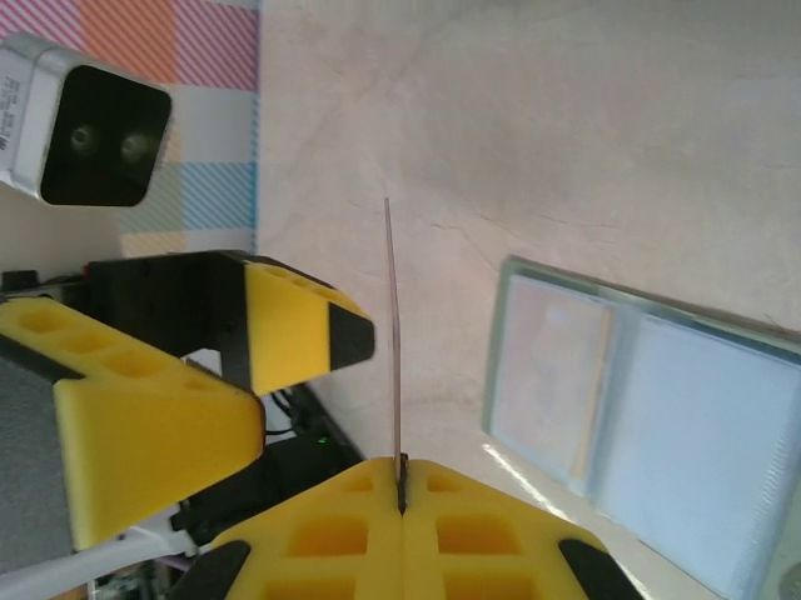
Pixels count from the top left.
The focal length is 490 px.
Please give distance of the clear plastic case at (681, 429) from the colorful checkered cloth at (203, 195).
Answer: About 0.576 metres.
